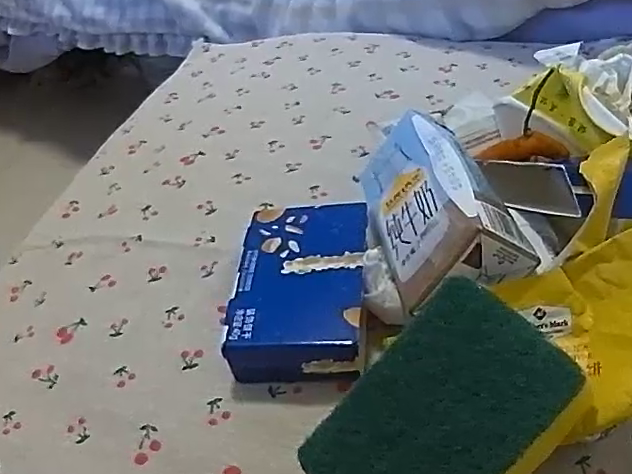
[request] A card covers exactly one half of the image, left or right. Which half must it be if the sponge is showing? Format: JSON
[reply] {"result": "left"}
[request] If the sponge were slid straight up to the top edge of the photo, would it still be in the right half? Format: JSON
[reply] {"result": "yes"}
